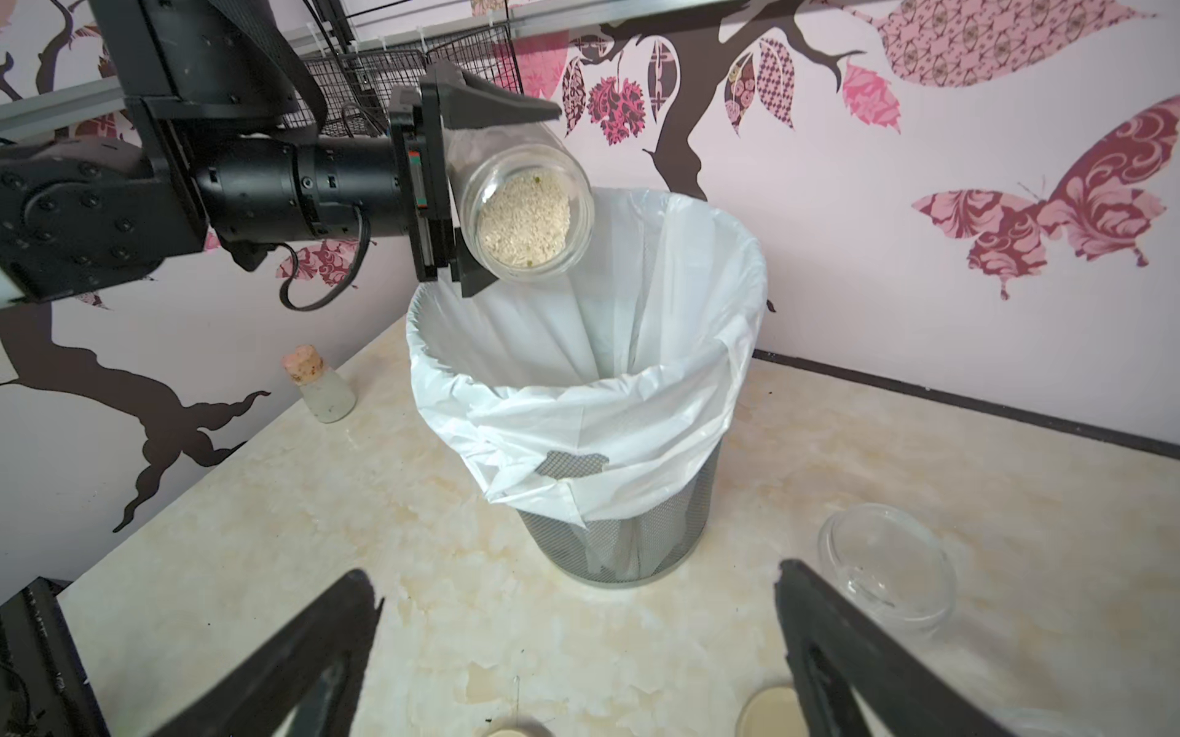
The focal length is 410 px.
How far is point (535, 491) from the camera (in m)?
0.256
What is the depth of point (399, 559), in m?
0.477
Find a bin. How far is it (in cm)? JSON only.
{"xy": [639, 543], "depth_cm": 35.2}
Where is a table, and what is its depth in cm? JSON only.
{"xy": [319, 511], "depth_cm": 54.4}
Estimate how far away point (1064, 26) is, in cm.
34.6
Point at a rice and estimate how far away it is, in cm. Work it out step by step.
Location: (523, 222)
Edge pixels: (479, 218), (570, 218)
Size in the image = 570 - 479 = 91 px
True size ~ 5.5 cm
Depth = focal length * true size / size in the image = 410 * 5.5 / 91 = 24.8 cm
